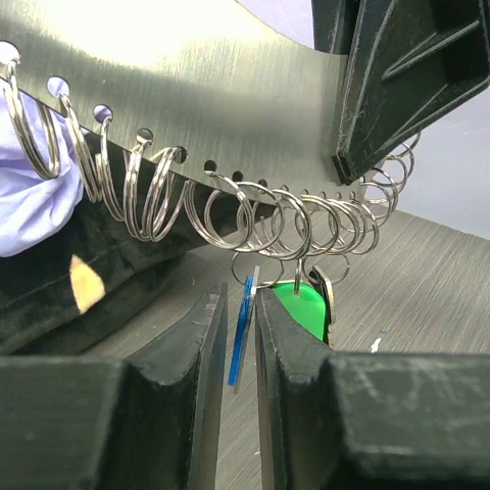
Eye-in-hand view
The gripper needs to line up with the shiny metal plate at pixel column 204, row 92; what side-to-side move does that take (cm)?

Estimate: 0.8 cm to the left.

